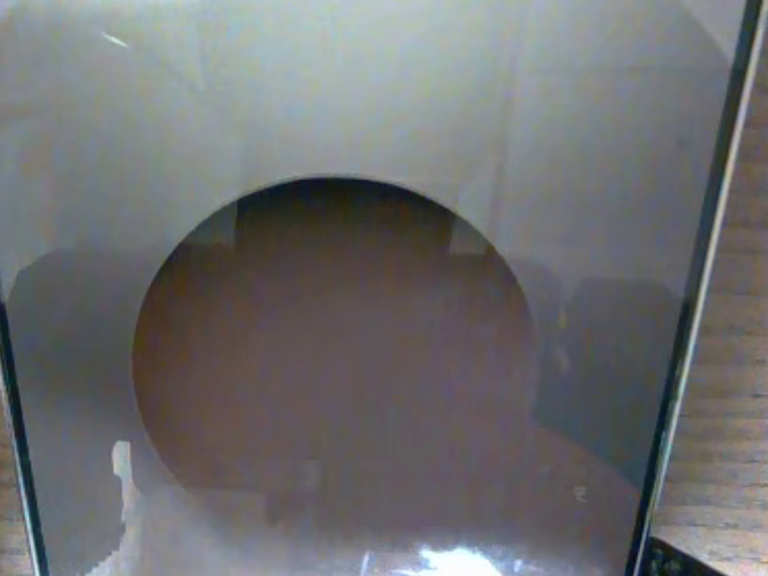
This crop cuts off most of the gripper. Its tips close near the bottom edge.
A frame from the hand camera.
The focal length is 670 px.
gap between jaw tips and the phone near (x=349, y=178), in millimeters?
57 millimeters
